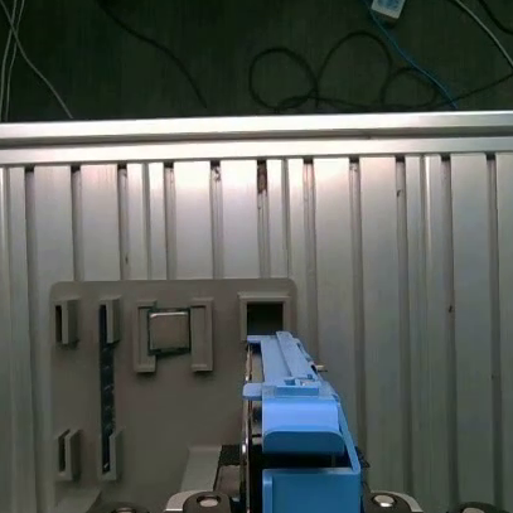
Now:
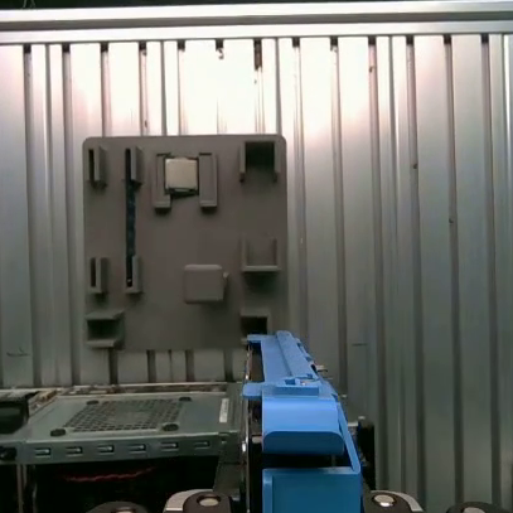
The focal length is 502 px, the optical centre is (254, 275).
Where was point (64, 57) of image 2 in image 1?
[28, 181]
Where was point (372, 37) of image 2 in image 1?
[400, 155]
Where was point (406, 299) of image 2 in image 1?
[440, 471]
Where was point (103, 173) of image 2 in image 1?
[74, 328]
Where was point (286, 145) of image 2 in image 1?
[297, 291]
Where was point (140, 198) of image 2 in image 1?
[119, 358]
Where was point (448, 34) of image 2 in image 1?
[491, 152]
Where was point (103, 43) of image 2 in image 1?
[75, 165]
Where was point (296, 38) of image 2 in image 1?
[309, 157]
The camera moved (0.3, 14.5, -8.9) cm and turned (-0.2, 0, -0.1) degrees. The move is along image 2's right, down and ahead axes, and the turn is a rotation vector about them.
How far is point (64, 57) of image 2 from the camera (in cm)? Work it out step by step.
Match in image 1: (28, 181)
Lens distortion: small
With the camera's turn undone = (28, 181) rotated by (0.2, 0, 0.1) degrees = (28, 179)
Shift in y = 179 − 57 = 122 px
Pixels from centre = 179 − 275 = -96 px
Depth = (focal length × move down − pixels from centre × move ahead) ÷ shift = (502 × 14.5 − (-96) × (-8.9)) ÷ 122 = (7279 − 854.4) ÷ 122 = 6424.6 ÷ 122 = 52.7 cm
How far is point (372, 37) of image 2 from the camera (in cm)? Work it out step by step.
Match in image 1: (400, 155)
Lens distortion: small
With the camera's turn undone = (400, 155) rotated by (0.2, 0, 0.1) degrees = (400, 153)
Shift in y = 153 − 37 = 116 px
Pixels from centre = 153 − 275 = -122 px
Depth = (focal length × move down − pixels from centre × move ahead) ÷ shift = (502 × 14.5 − (-122) × (-8.9)) ÷ 116 = (7279 − 1085.8) ÷ 116 = 6193.2 ÷ 116 = 53.4 cm
